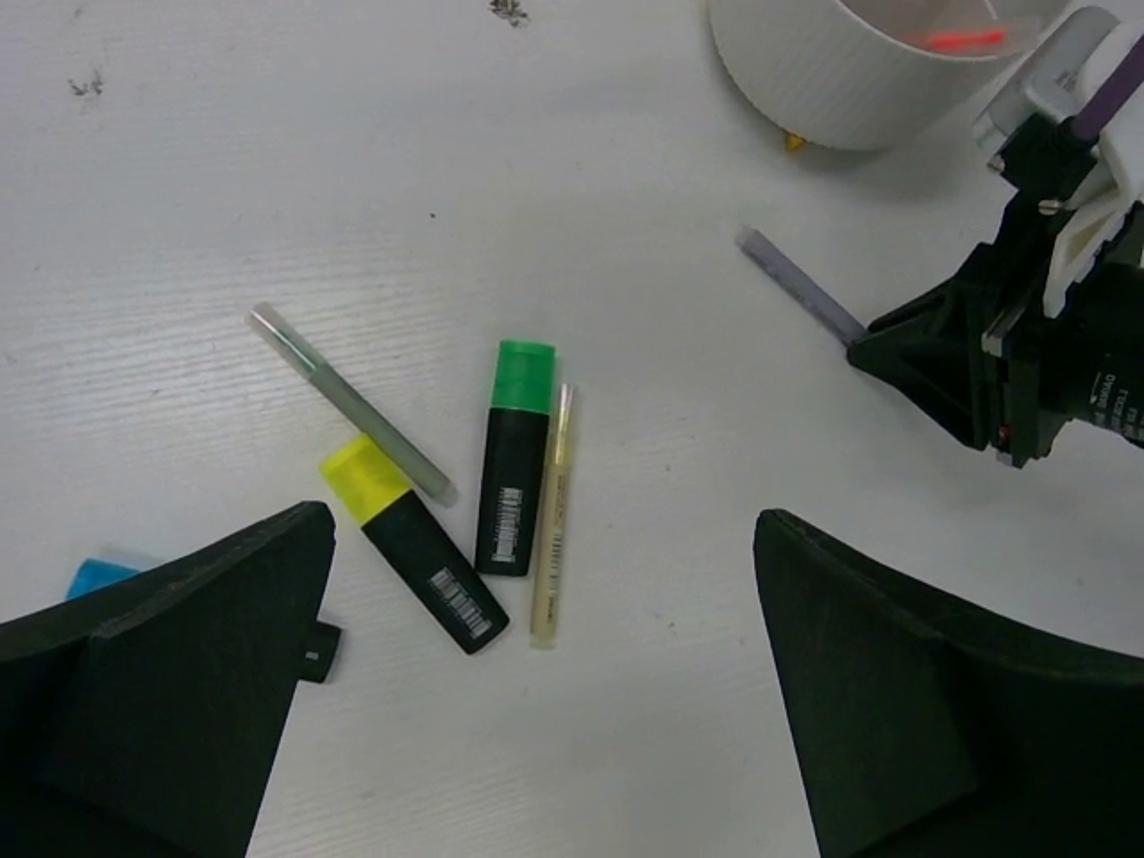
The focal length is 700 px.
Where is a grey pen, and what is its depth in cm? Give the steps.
Pixel: (351, 401)
Edges: (252, 308), (453, 504)
Apparent size = sqrt((453 - 252)^2 + (504 - 308)^2) = 281 px
Physical size ≈ 12.4 cm
Depth = focal length * physical size / apparent size = 700 * 12.4 / 281 = 30.9 cm
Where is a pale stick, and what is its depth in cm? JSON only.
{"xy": [556, 513], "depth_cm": 31.4}
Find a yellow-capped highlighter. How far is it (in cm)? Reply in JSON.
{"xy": [412, 542], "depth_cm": 29.5}
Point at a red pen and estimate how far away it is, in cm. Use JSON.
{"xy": [967, 34], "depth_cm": 31.2}
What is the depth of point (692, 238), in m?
0.351
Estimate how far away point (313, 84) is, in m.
0.328
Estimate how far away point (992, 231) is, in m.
0.383
